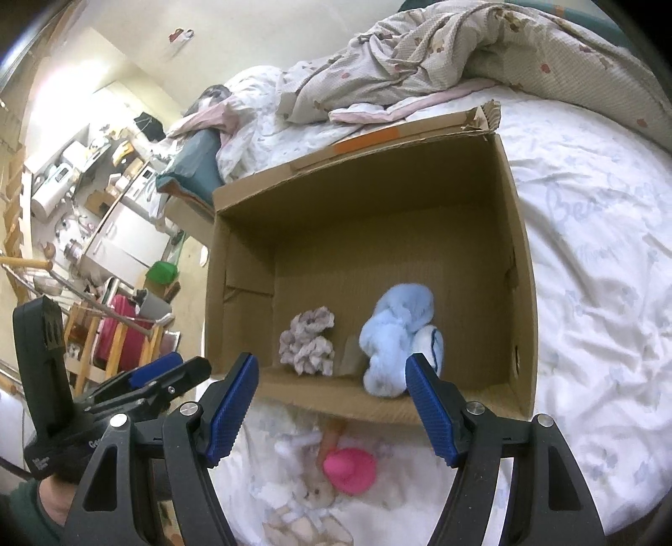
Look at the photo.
Prompt: Given 0.35 m, is the light blue fluffy cloth nearer the camera than that? (yes/no)
It may not be in the frame, in which case answer "missing".
Response: yes

Prompt: Do you have the beige scrunchie in sight? (yes/no)
Response: yes

Prompt: I want to know how far the surface at (x=292, y=481) is from the open cardboard box @ (x=378, y=219). It may not be in the frame, in which case answer "missing".
Response: 0.304 m

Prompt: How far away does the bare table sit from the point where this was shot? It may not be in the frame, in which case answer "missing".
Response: missing

